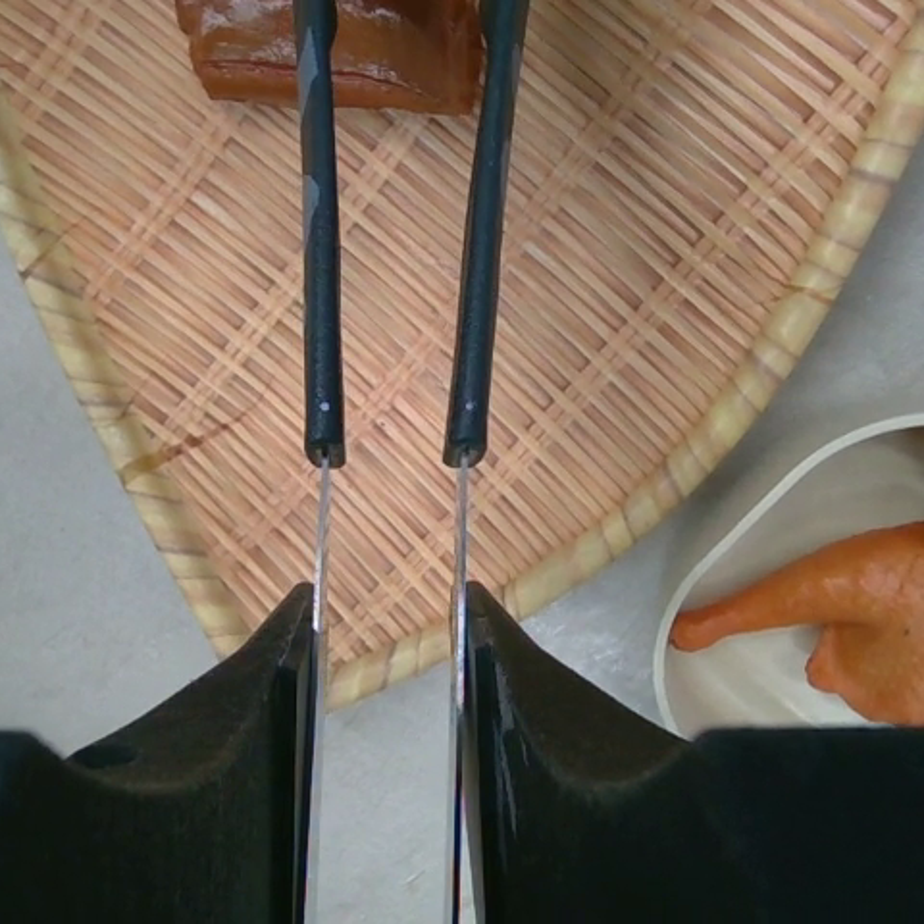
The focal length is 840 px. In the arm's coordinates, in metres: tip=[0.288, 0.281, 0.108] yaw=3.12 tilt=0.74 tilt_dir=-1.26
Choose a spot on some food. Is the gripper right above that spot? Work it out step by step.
Food: pixel (892, 601)
Where the gripper would land: (473, 538)
Gap right in the picture: about 0.097 m
Gap up in the picture: about -0.008 m
Picture right, in the arm's axes = (cos(yaw), sin(yaw)) = (cos(3.12), sin(3.12)) = (-1.000, 0.022)
Picture up, in the arm's axes = (-sin(yaw), cos(yaw)) = (-0.022, -1.000)
Move = gap right * picture right + gap up * picture up = 0.097 * (-1.000, 0.022) + (-0.008) * (-0.022, -1.000) = (-0.097, 0.010) m
New position = tip + move = (0.288, 0.281) + (-0.097, 0.010) = (0.191, 0.291) m
Distance to move = sqrt((-0.097)^2 + 0.010^2) = 0.098 m
Lined up (within 0.02 m)? 0.098 >= 0.02, so no
